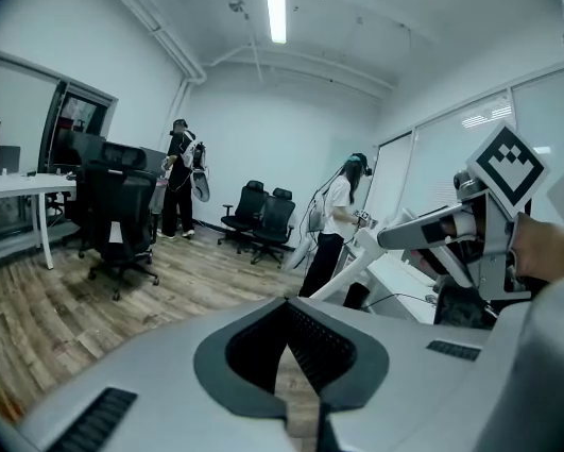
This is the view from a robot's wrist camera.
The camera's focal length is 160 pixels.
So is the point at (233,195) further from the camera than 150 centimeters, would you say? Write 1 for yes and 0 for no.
1
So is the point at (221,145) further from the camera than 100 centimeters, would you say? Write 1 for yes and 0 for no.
1
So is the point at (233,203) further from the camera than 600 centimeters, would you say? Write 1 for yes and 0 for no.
0
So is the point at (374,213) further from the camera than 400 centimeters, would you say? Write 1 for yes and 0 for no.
0
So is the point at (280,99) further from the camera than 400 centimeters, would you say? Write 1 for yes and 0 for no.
0
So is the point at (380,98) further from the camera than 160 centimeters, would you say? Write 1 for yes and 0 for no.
1
